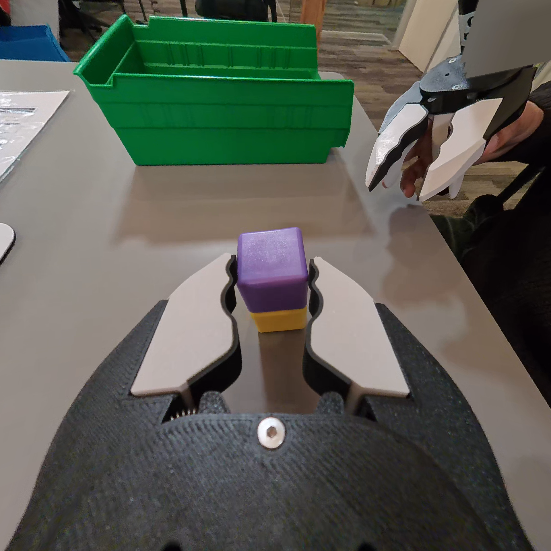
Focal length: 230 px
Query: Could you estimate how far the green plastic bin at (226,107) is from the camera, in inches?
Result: 10.2 in.
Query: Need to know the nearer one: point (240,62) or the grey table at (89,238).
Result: The grey table at (89,238).
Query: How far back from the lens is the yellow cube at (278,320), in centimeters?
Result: 17.6 cm.
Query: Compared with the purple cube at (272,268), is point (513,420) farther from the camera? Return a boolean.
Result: True
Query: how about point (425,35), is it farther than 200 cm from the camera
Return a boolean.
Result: True
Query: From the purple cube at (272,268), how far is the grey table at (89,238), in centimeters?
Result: 22.6 cm.
